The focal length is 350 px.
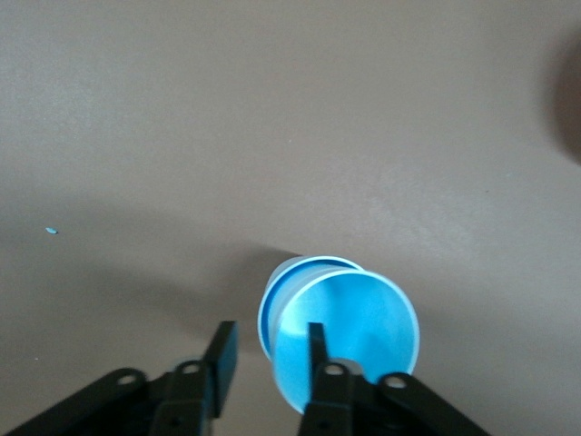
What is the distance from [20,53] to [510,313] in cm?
44.2

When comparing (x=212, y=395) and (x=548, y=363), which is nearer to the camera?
(x=212, y=395)

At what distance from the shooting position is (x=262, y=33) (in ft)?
0.903

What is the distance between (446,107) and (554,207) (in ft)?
0.441

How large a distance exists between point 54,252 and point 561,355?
0.434m

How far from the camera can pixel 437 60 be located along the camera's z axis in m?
0.294

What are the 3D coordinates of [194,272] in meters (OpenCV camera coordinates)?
(-0.076, 0.039, 0.272)

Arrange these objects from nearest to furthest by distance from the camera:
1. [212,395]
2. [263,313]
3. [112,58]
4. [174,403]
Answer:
[174,403]
[212,395]
[263,313]
[112,58]

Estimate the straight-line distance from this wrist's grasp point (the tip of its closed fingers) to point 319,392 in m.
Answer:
0.064

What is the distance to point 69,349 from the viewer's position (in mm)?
261

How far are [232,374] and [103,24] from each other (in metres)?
0.265

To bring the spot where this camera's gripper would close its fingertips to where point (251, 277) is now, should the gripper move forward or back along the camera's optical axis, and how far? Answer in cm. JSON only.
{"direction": "forward", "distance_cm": 11.3}

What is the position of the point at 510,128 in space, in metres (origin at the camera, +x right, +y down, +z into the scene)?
(0.190, -0.082, 0.305)

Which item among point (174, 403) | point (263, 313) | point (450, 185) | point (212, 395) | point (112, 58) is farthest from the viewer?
point (450, 185)

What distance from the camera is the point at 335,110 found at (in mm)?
284

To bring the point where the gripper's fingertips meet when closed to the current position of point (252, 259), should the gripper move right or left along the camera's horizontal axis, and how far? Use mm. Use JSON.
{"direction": "left", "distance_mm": 22}

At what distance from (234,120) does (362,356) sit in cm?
19.4

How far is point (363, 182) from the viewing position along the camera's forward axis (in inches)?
11.35

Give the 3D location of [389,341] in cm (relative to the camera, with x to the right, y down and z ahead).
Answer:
(5.8, 7.2, 21.2)

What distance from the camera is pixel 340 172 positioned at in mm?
286

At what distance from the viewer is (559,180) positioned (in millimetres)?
312

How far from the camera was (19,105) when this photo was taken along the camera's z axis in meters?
0.254

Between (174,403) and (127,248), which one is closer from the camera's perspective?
(174,403)

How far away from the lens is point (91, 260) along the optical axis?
0.860 feet

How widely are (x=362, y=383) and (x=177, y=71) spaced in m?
0.252

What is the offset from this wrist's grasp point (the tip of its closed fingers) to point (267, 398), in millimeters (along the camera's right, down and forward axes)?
(-11, 80, 118)

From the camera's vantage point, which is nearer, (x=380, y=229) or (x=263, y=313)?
(x=263, y=313)
